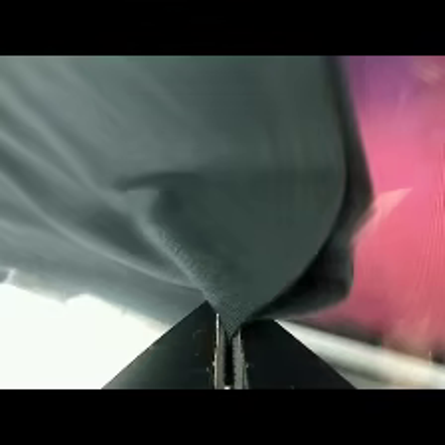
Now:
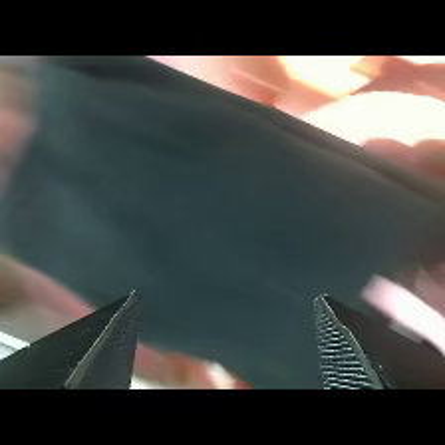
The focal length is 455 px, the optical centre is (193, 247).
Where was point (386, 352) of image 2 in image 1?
on the gripper
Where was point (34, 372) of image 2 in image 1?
on the gripper
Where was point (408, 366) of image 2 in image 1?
on the gripper
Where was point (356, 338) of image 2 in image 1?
on the gripper
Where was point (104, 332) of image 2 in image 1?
on the gripper
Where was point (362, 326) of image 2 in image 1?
on the gripper
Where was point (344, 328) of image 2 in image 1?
on the gripper
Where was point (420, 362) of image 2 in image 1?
on the gripper
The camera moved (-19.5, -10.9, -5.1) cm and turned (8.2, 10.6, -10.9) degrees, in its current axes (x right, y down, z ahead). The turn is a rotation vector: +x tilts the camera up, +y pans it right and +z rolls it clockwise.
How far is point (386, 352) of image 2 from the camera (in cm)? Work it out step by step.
Same point in image 1: it moves with the camera, so can't triangulate
Depth ~ 12.5 cm
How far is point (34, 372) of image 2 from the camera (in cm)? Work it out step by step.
Same point in image 1: it moves with the camera, so can't triangulate
Depth ~ 10.8 cm
